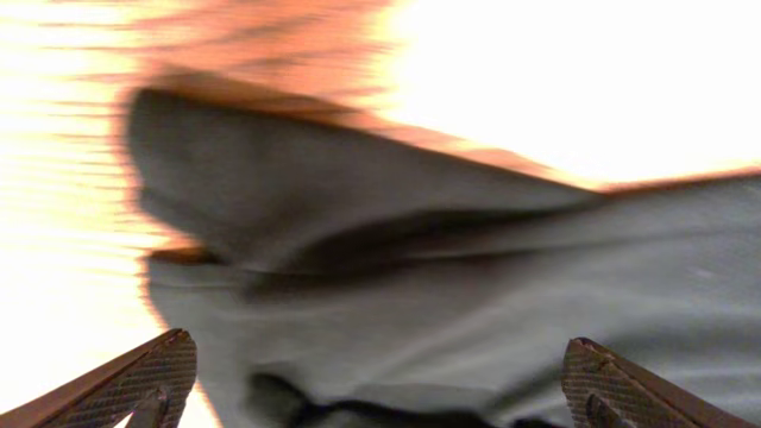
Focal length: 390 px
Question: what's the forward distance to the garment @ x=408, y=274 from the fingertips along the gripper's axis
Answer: 5.7 cm

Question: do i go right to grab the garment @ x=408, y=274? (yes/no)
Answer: yes

